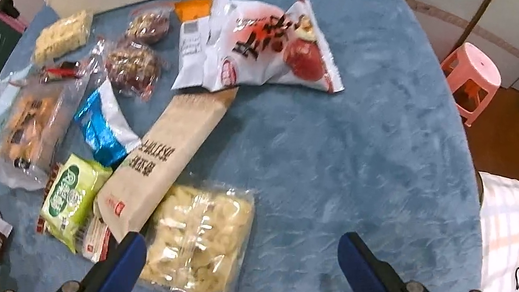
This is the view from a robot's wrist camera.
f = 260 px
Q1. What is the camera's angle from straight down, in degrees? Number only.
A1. 24

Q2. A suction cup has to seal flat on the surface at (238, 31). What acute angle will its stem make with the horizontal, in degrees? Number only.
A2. 73

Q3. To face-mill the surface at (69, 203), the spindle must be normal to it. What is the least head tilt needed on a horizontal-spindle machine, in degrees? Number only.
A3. 82

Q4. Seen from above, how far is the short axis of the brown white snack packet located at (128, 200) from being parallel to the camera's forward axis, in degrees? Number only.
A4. 60

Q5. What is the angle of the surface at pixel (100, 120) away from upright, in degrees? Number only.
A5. 89

